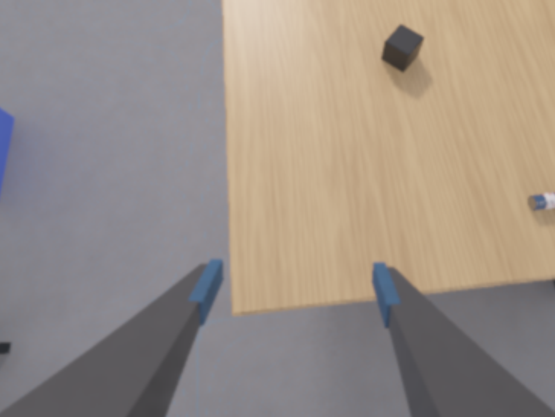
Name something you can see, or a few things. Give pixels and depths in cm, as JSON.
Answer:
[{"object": "block", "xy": [401, 48], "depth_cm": 37.3}]

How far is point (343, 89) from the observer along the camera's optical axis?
1.313ft

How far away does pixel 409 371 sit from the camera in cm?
10.7

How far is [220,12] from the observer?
1.652m

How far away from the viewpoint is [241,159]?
38.9 centimetres

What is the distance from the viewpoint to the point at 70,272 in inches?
54.22

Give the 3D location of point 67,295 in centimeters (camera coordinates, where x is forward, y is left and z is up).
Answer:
(135.5, 68.3, -28.2)

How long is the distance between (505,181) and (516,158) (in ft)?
0.094

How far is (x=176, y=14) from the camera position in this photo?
167.4 centimetres

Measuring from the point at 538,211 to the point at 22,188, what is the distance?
1649 mm

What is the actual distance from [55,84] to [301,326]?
4.491 ft

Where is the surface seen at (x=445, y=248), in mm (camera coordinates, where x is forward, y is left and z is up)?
(339, -156, -37)

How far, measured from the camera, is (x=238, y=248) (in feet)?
1.189

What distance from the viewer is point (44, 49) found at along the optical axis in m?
1.684
